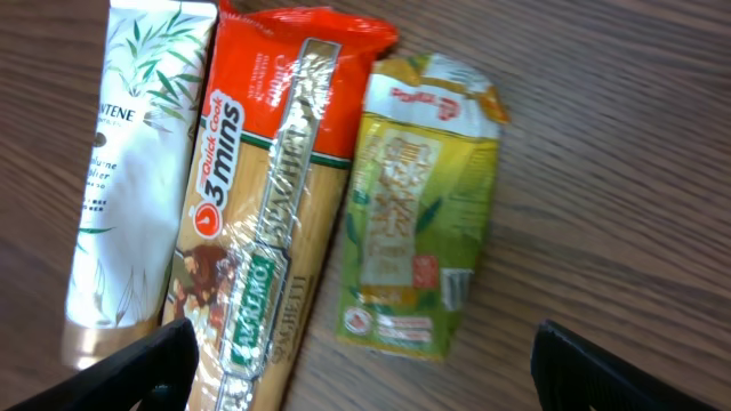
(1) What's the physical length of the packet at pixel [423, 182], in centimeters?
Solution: Approximately 13.2 cm.
